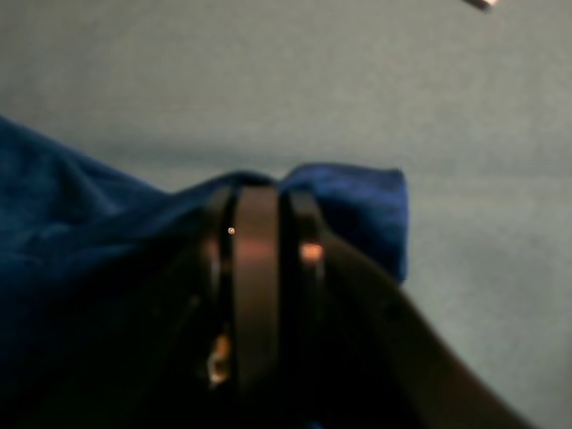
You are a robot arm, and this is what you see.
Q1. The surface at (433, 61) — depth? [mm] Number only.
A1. 223

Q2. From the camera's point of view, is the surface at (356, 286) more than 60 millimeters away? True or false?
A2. true

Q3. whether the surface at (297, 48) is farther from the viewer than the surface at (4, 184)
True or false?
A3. true

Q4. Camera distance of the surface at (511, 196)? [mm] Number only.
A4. 209

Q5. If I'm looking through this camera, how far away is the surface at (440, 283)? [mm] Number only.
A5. 198

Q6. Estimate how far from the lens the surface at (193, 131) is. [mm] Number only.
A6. 208

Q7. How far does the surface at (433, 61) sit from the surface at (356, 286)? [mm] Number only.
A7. 163

